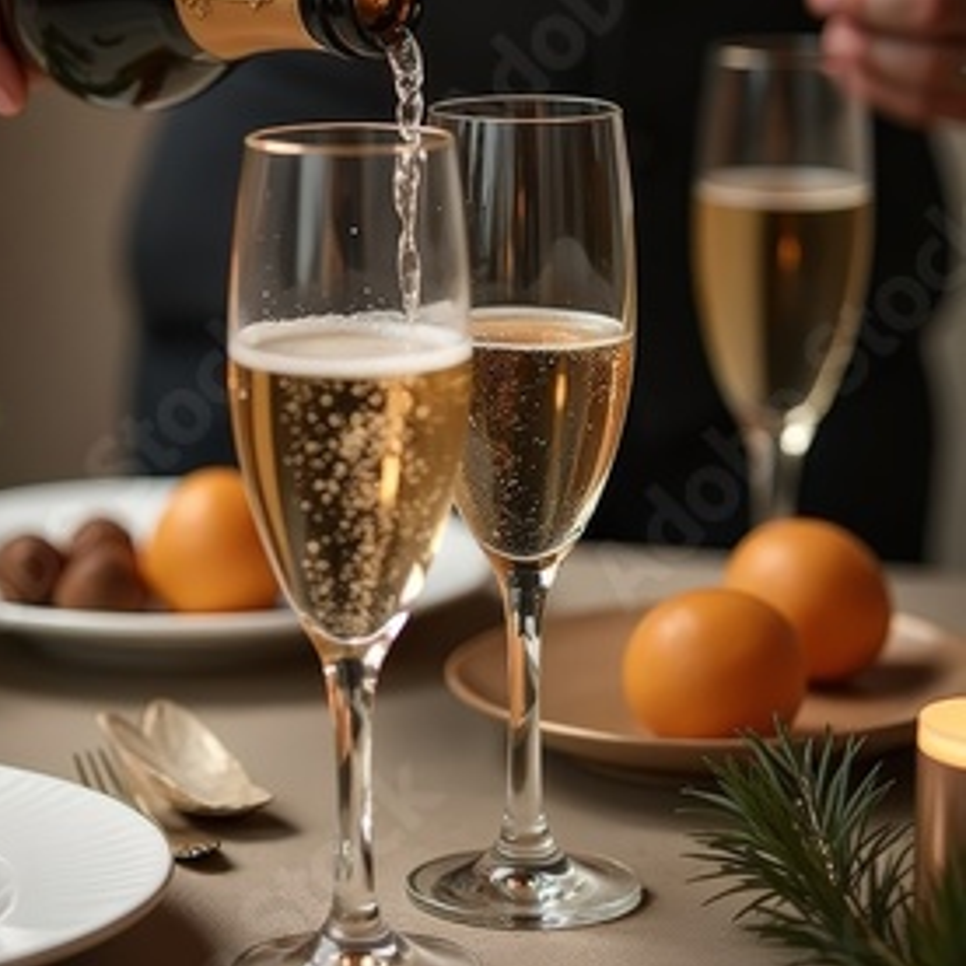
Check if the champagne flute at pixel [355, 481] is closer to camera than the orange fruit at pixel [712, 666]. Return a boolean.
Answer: true
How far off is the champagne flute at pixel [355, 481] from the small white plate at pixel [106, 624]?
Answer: The distance of the small white plate at pixel [106, 624] from the champagne flute at pixel [355, 481] is about 0.29m.
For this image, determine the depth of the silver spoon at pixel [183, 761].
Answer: Seen from the camera, the silver spoon at pixel [183, 761] lies at a depth of 1.24m.
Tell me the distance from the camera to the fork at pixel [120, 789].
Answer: The camera is separated from the fork at pixel [120, 789] by 1.22m.
